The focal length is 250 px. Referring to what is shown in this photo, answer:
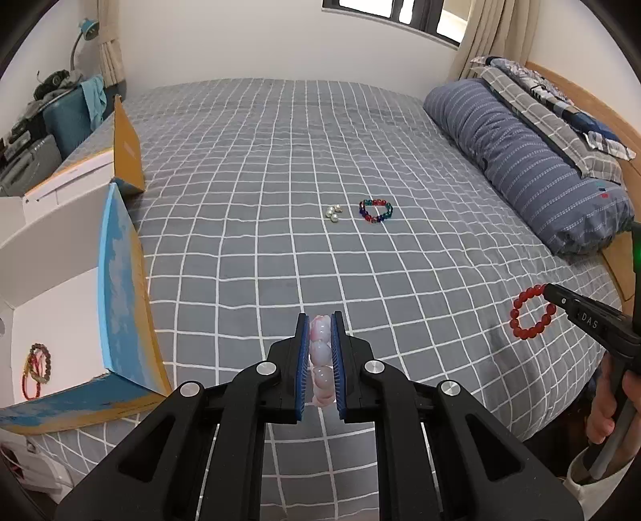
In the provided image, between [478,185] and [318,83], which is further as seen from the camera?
[318,83]

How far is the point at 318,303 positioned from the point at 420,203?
31.3 centimetres

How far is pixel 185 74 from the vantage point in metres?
0.775

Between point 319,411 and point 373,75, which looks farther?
point 373,75

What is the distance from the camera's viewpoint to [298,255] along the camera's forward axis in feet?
1.053

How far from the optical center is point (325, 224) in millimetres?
371

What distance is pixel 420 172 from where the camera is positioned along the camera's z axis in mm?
557

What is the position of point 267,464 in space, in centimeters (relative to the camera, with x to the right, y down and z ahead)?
(-4.6, 18.4, 16.6)

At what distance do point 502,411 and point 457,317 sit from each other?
152 mm

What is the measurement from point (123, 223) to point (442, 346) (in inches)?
16.17

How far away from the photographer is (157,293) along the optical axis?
0.256 metres

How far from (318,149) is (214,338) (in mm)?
493

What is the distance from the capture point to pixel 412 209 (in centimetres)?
43.5

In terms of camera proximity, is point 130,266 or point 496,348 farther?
point 496,348

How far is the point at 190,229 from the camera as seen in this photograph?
0.326 metres

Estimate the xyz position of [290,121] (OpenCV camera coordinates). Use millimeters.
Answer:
(-87, -438, 669)

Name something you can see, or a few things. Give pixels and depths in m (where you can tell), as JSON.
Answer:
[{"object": "red-and-brown bracelet", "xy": [36, 368]}, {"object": "grey checked bed", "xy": [280, 180], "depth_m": 0.442}, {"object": "pale pink bead bracelet", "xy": [321, 356]}, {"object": "open white box", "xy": [52, 320]}, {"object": "rolled striped blue duvet", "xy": [533, 160]}, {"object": "multicoloured bead bracelet", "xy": [375, 211]}]

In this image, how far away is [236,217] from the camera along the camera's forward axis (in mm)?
359
